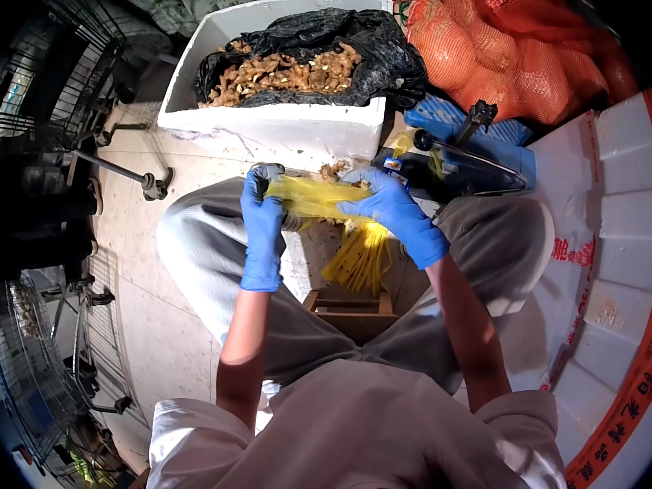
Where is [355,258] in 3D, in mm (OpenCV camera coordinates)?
(88, 42, 748)

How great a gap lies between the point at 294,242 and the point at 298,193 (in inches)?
17.76

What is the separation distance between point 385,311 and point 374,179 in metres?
0.375

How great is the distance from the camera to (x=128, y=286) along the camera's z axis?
89.1cm

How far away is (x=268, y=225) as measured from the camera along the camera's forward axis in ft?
0.957

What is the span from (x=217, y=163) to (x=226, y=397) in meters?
0.769

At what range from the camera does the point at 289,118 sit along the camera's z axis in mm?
473

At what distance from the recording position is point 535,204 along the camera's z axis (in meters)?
0.251

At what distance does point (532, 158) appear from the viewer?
1.318 feet

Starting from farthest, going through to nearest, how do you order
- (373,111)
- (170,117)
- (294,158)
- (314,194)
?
(294,158) → (170,117) → (373,111) → (314,194)

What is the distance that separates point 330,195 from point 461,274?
0.200 m

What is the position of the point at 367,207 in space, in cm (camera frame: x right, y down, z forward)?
(5.0, -4.5, 29.8)

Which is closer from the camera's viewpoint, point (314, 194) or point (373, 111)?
point (314, 194)

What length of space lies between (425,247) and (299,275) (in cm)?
55.8

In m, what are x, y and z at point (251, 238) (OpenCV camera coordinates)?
(-0.091, -0.007, 0.296)

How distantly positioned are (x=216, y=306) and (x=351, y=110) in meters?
0.424

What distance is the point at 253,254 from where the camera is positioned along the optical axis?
29.3 cm

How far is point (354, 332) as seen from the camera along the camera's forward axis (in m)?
0.508

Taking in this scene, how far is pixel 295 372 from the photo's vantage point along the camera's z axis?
383 mm

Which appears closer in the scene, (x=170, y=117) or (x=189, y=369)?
(x=170, y=117)

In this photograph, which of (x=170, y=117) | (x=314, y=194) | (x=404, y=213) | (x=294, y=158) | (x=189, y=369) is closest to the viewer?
(x=404, y=213)

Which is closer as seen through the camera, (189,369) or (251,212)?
(251,212)

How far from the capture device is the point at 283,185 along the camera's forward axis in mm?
324
